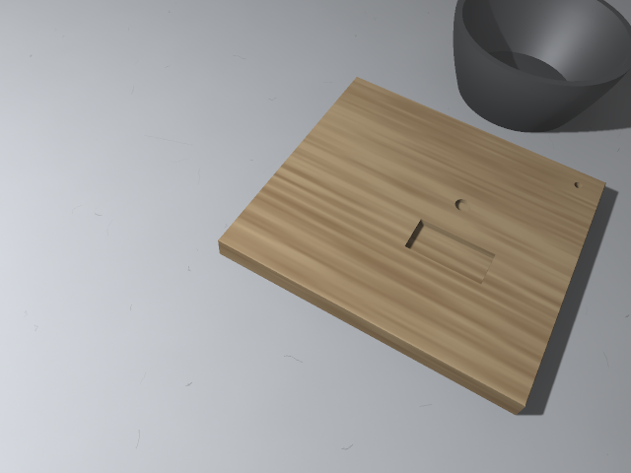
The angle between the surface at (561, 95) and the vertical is 10°.
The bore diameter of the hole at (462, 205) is 0.9 centimetres.
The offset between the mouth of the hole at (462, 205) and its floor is 0.3 centimetres.
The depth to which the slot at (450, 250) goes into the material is 0.4 centimetres.
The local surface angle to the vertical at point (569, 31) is 17°.
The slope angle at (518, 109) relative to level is 72°.
